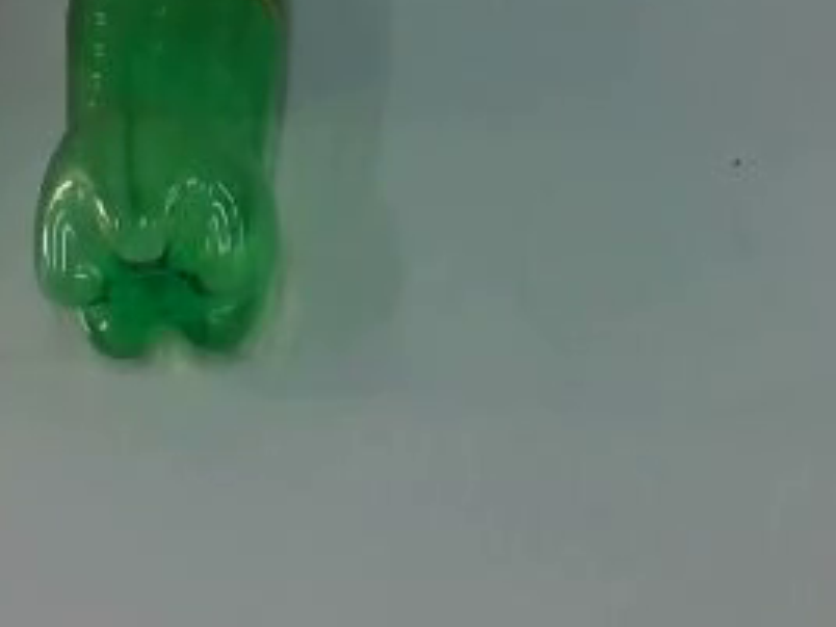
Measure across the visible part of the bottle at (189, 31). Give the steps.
Actual size ≈ 5.7 cm
Edge pixels: (70, 28), (282, 35)
Apparent size = √((282 - 70)² + (35 - 28)²) = 212 px
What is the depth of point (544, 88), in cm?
55.2
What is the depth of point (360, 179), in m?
0.534
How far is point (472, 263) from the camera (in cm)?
51.1
